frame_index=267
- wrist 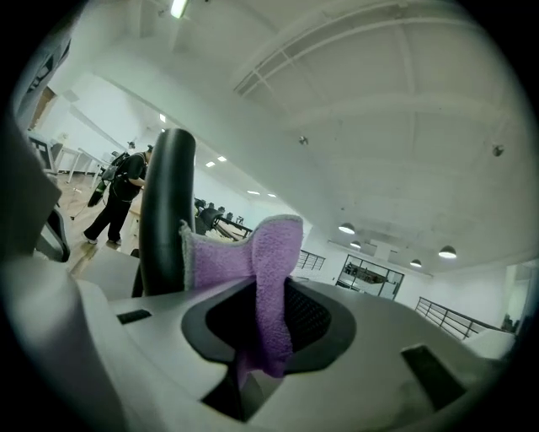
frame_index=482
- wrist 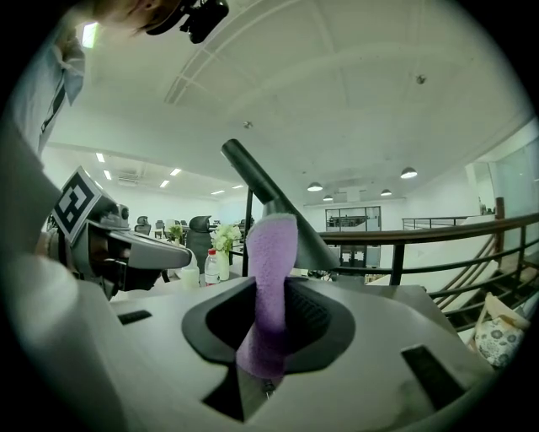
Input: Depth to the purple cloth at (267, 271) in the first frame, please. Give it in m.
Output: The range from the camera to the purple cloth at (267, 271) in the first frame is 0.09 metres.
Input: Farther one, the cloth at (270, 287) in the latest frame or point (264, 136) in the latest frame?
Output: Of the cloth at (270, 287) in the latest frame and point (264, 136) in the latest frame, the more remote from the camera is point (264, 136) in the latest frame.
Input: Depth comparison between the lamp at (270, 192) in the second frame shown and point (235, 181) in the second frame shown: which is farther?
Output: Comparing how far the lamp at (270, 192) in the second frame shown and point (235, 181) in the second frame shown are from the camera, the farther is point (235, 181) in the second frame shown.
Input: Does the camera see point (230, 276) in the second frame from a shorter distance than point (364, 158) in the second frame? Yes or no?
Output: yes
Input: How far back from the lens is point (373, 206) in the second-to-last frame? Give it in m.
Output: The depth at point (373, 206) in the second-to-last frame is 3.39 metres.
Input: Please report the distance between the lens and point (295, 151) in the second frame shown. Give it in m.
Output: Seen from the camera, point (295, 151) in the second frame shown lies at a depth of 3.74 metres.
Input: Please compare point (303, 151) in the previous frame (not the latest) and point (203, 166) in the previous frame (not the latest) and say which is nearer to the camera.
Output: Looking at point (303, 151) in the previous frame (not the latest) and point (203, 166) in the previous frame (not the latest), the camera sits closer to point (303, 151) in the previous frame (not the latest).
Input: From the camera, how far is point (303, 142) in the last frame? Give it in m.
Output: The estimated depth of point (303, 142) in the last frame from the camera is 3.32 metres.
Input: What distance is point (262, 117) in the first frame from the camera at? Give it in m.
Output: From the lens, point (262, 117) in the first frame is about 2.41 metres away.
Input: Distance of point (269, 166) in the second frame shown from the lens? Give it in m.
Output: From where the picture was taken, point (269, 166) in the second frame shown is about 4.21 metres away.
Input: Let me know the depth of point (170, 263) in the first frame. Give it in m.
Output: From the lens, point (170, 263) in the first frame is about 0.09 metres away.
